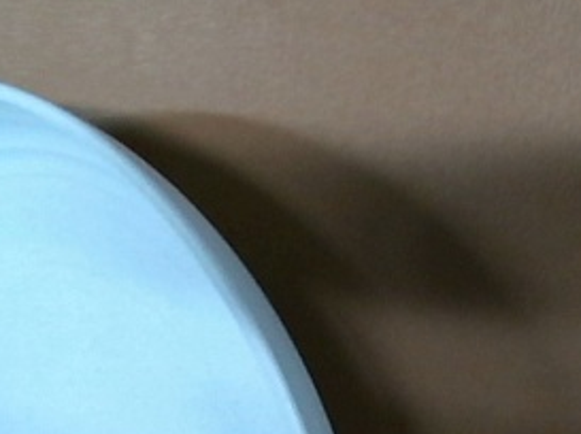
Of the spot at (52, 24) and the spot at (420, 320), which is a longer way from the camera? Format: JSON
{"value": "spot at (52, 24)"}
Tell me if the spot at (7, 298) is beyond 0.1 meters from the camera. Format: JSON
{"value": true}
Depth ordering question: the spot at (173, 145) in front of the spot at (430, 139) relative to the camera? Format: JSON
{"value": false}
